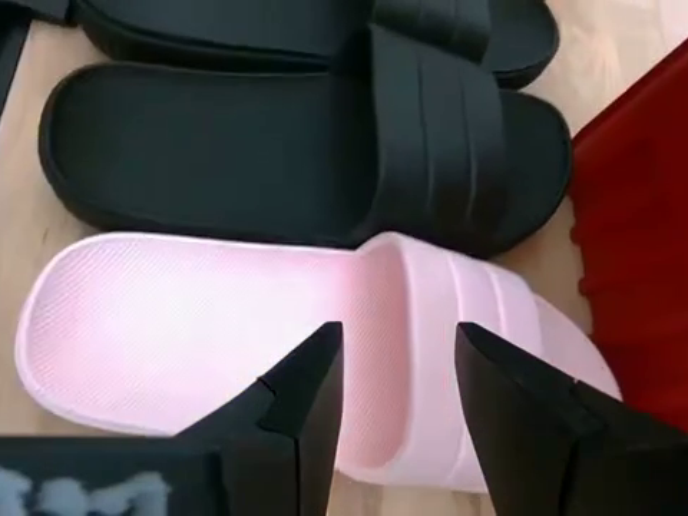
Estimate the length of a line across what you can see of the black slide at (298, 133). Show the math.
Physical span: about 25.3 cm
Opposite edges: (42, 117), (569, 150)
Span in the image = sqrt((569 - 42)^2 + (150 - 117)^2) = 528 px
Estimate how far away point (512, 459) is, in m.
0.076
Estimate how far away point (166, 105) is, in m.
0.207
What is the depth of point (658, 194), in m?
0.218
